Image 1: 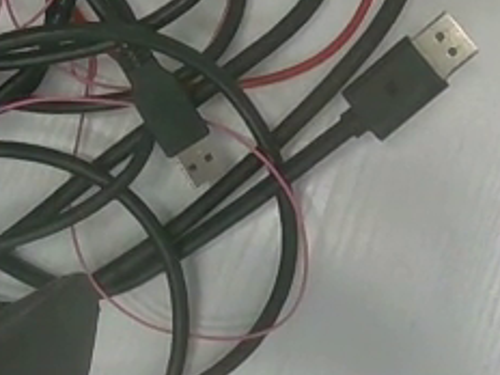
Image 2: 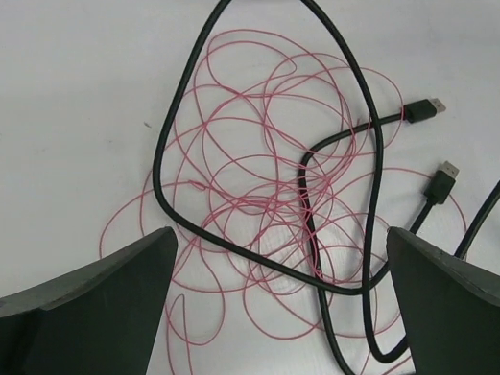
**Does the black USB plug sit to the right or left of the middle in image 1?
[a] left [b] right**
[b] right

